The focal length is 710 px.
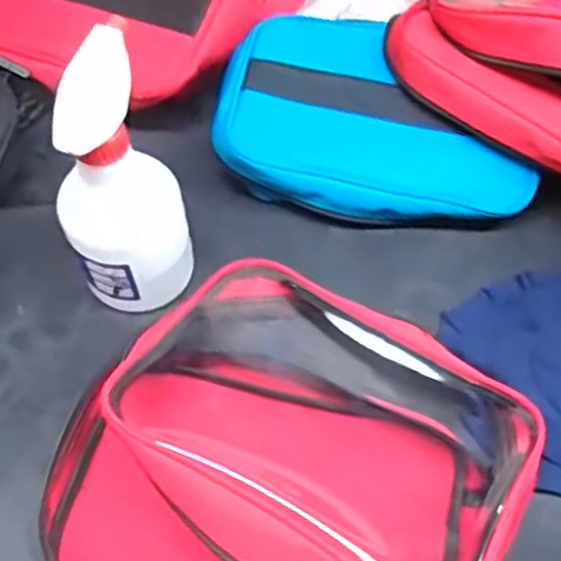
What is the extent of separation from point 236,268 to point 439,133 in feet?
0.63

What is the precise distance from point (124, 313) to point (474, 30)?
0.33m

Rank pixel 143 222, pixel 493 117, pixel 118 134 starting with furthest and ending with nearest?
pixel 493 117
pixel 143 222
pixel 118 134

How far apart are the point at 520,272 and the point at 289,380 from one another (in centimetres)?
20.2

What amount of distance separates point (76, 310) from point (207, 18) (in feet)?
0.82

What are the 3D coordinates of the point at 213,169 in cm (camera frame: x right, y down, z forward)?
(-5.4, -9.1, 59.5)

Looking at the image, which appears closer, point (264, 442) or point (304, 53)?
point (264, 442)

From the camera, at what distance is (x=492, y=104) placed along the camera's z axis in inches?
20.63

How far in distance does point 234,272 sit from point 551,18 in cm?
28.6

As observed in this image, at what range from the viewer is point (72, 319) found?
522 millimetres

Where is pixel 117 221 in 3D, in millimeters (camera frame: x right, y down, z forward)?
(-103, -37, 464)

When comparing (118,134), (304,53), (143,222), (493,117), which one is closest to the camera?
(118,134)

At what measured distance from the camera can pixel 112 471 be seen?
459 mm

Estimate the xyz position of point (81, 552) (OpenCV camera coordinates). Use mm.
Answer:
(-120, 166, 433)

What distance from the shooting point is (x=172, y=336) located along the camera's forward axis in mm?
447

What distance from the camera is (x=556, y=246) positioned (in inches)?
21.53

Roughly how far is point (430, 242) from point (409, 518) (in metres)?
0.22

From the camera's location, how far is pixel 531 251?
54.4cm

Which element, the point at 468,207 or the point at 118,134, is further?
the point at 468,207

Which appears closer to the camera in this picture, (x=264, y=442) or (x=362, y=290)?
(x=264, y=442)

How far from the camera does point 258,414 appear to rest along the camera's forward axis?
1.522 ft

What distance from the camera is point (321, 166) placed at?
1.782ft

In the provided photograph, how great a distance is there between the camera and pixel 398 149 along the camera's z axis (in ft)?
1.76
